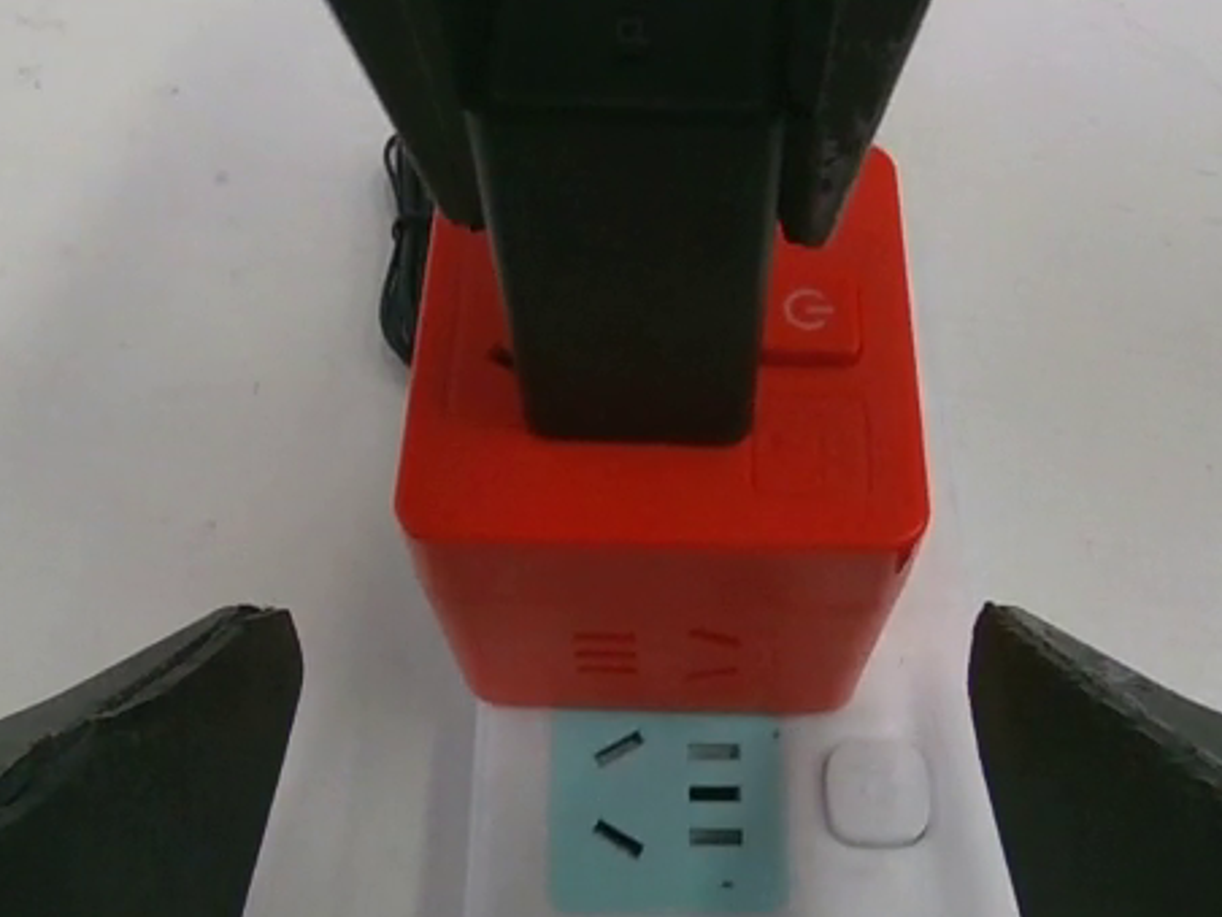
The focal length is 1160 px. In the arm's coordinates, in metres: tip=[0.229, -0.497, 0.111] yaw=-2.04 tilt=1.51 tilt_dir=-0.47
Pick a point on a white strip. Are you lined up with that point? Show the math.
White strip: pixel (885, 915)
Spot straight below the gripper: (647, 629)
Error right in the picture ≈ 0.037 m
Error up in the picture ≈ -0.019 m
Picture right, in the arm's axes = (cos(yaw), sin(yaw)) = (cos(-2.04), sin(-2.04)) = (-0.452, -0.892)
Picture up, in the arm's axes = (-sin(yaw), cos(yaw)) = (0.892, -0.452)
Move = error right × picture right + error up × picture up = 0.037 × (-0.452, -0.892) + (-0.019) × (0.892, -0.452) = (-0.034, -0.024) m
Target = tip + move = (0.229, -0.497) + (-0.034, -0.024) = (0.195, -0.521) m
Length of the move = √((-0.034)² + (-0.024)²) = 0.042 m
Lined up (within 0.02 m)? 0.042 ≥ 0.02, so no
